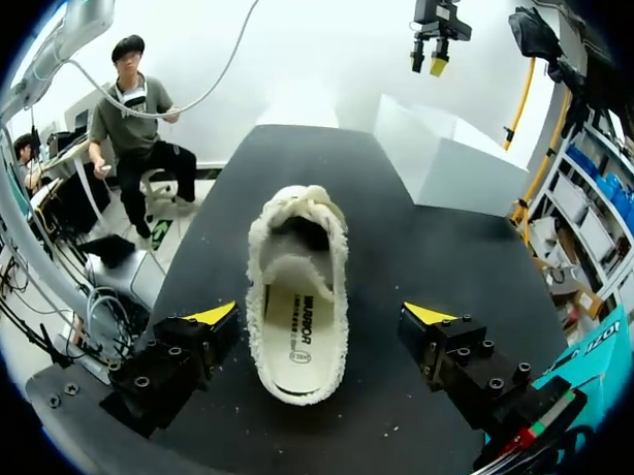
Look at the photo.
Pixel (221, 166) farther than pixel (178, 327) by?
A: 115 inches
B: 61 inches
B

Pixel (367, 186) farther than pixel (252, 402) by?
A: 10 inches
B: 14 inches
A

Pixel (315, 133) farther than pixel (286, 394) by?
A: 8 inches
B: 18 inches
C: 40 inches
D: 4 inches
B

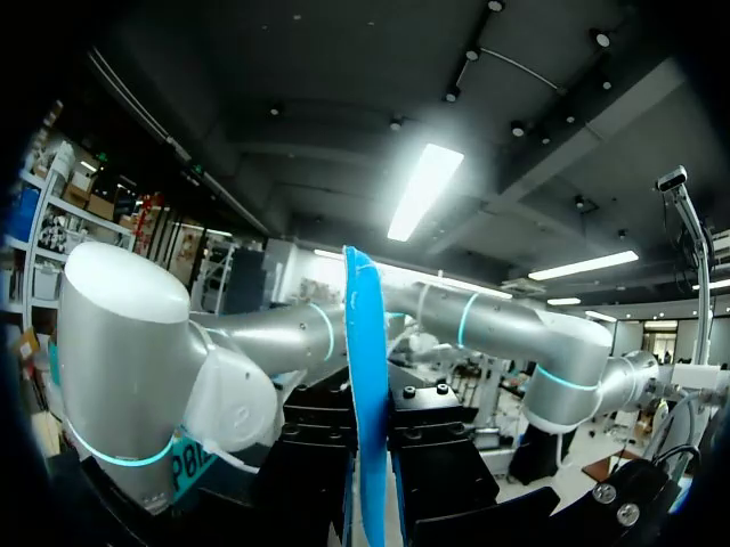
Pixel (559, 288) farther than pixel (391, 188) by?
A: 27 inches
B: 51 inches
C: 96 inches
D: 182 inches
B

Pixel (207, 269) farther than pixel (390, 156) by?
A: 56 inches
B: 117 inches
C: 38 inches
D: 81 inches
A

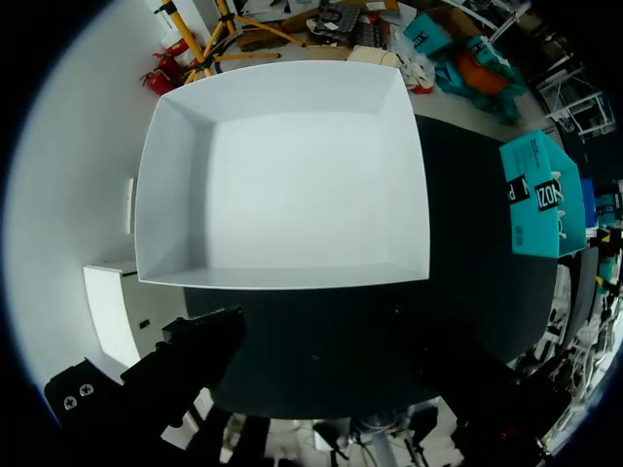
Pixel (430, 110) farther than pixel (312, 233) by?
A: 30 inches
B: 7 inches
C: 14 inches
A

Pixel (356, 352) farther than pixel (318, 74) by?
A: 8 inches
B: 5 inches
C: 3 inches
B

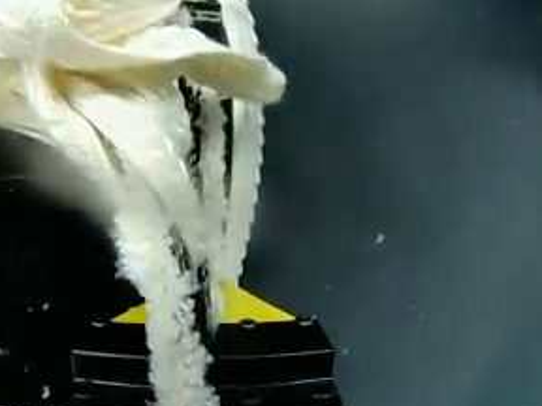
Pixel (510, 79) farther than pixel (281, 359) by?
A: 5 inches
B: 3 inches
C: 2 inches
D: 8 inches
A

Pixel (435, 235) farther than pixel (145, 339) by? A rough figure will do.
5 inches

